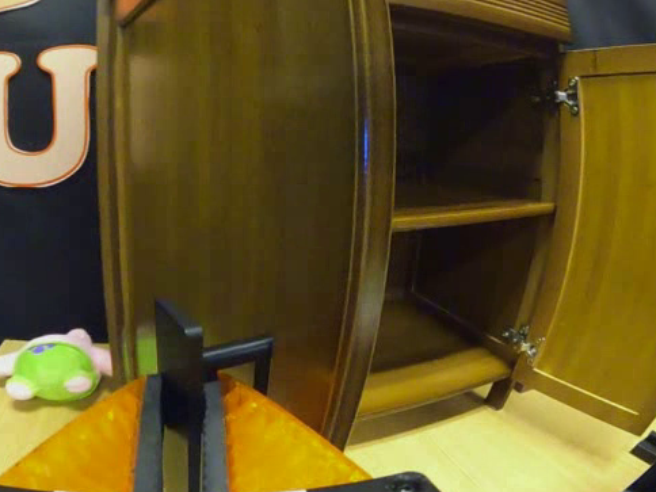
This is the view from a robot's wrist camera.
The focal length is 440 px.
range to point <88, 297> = 90.3 centimeters.
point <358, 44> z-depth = 10.9 centimeters.
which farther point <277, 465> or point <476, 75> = Point <476, 75>.
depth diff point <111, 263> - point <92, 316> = -57.4 centimeters.
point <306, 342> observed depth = 14.8 centimeters.
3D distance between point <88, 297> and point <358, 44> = 99.5 centimeters.
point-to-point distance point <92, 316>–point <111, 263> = 70.3 centimeters.
